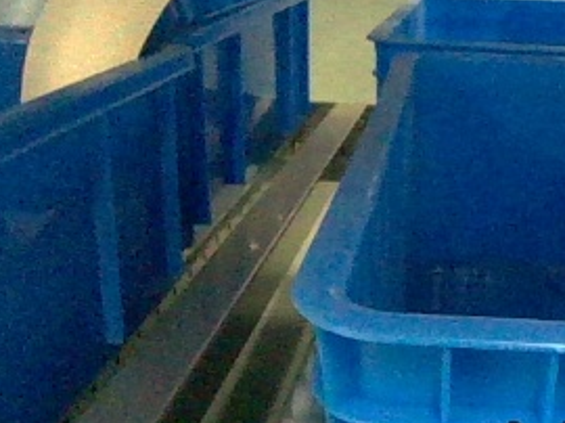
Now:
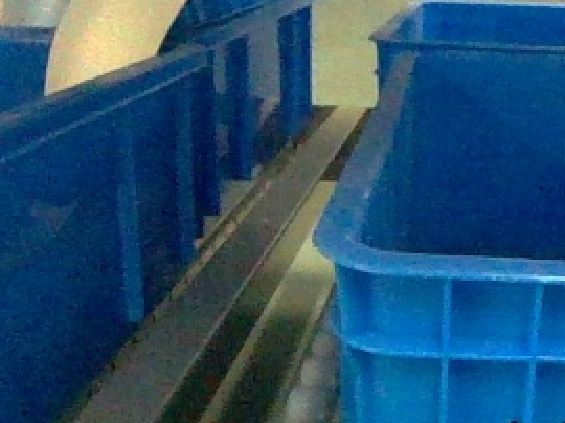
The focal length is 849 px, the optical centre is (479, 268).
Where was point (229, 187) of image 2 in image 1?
[220, 191]
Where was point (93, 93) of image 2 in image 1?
[67, 102]
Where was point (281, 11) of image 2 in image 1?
[276, 6]
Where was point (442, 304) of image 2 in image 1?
[441, 375]
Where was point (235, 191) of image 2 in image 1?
[227, 196]
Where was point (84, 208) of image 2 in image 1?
[56, 227]
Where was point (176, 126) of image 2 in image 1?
[161, 133]
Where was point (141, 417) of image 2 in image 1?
out of view
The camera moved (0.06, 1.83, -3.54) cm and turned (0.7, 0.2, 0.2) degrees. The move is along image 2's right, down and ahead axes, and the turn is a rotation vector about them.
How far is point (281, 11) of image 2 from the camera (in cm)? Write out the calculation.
In image 1: (276, 6)
Lens distortion: small
With the camera's turn undone = (276, 6) rotated by (-0.7, -0.2, -0.2) degrees = (273, 18)
Disparity in x = 273 - 281 = -8 px, too small to triangulate
Depth ≈ 86.4 cm
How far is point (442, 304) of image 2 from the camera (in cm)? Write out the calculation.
In image 1: (441, 375)
Lens distortion: small
With the camera's turn undone = (441, 375) rotated by (-0.7, -0.2, -0.2) degrees = (438, 386)
Disparity in y = 386 - 304 = 82 px
Pixels from centre = 386 - 268 = 118 px
Depth = (focal length × move down - pixels from centre × move ahead) / disparity = (849 × 1.83 - 118 × (-3.54)) / 82 = (1553.67 - (-417.72)) / 82 = 1971.39 / 82 = 24.0 cm
